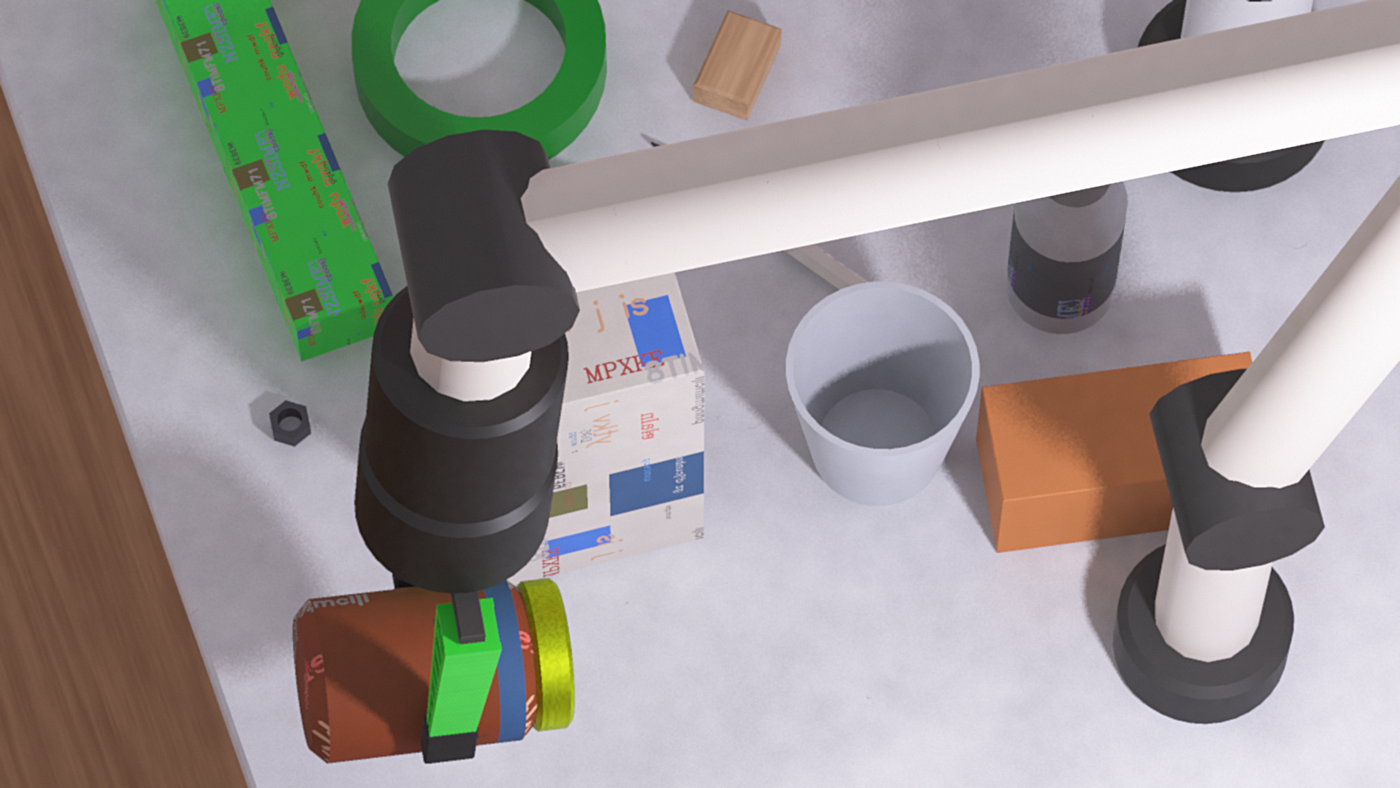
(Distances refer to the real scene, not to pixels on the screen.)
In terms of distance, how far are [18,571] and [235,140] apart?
3.244ft

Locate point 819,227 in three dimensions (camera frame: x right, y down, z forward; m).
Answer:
(0.040, -0.056, 1.868)

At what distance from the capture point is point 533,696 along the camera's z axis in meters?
2.15

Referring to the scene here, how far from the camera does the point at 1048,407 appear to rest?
7.532 feet

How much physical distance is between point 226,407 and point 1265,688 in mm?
455

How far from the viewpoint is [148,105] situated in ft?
7.93

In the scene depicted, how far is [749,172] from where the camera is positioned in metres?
1.86

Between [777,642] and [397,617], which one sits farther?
[777,642]

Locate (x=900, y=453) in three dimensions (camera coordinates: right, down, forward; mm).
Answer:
(82, 24, 2261)

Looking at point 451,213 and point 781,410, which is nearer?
point 451,213

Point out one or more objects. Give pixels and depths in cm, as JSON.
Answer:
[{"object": "block", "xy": [737, 65], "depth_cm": 240.5}]

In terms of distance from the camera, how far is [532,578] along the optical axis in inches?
91.25

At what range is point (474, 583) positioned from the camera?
79.85 inches

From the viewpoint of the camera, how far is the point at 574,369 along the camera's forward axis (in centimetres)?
218.2

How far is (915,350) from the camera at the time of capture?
2323mm

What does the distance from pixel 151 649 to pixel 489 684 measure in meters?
1.25

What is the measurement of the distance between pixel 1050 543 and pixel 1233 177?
0.18 meters

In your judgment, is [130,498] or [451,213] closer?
[451,213]
